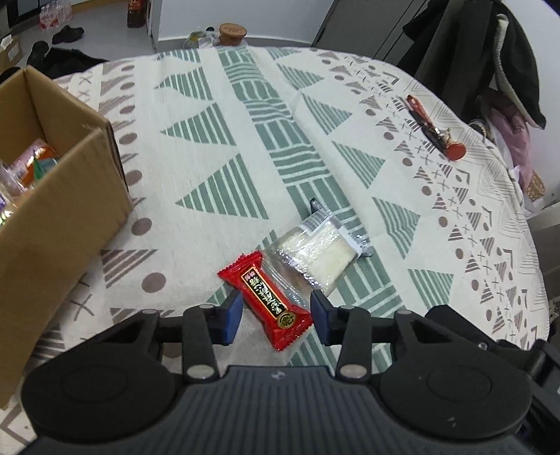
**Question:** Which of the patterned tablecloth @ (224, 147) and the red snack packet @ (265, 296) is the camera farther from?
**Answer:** The patterned tablecloth.

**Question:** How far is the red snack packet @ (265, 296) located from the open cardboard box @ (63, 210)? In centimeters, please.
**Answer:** About 13.6cm.

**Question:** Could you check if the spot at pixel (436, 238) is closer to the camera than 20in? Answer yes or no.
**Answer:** Yes.

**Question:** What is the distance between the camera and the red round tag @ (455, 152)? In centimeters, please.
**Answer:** About 36.7cm.

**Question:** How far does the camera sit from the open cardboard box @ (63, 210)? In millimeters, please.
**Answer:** About 94mm.

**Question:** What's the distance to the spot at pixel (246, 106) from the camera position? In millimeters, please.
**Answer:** About 272mm.

